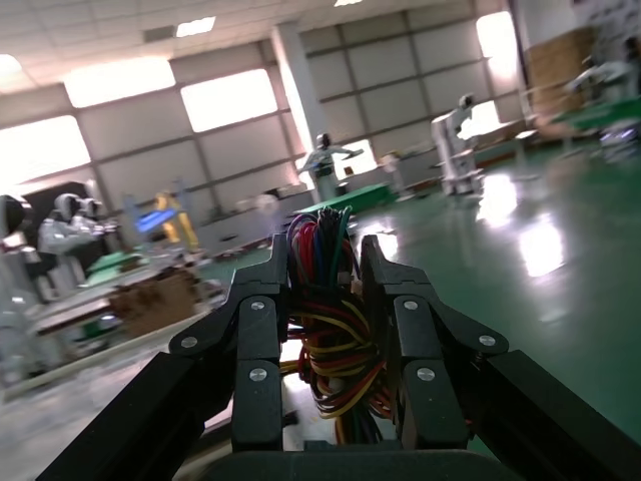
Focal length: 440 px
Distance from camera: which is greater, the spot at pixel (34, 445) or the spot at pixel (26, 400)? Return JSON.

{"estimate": "spot at pixel (26, 400)"}

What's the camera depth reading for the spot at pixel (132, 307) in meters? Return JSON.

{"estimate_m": 2.28}

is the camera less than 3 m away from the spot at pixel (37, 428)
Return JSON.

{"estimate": true}

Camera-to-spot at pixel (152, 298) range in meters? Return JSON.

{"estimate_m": 2.31}

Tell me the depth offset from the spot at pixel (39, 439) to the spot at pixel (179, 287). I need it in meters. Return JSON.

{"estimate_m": 1.30}

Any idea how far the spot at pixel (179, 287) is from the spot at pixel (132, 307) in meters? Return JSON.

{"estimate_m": 0.27}

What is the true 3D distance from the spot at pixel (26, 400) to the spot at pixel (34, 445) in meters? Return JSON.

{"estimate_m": 0.30}

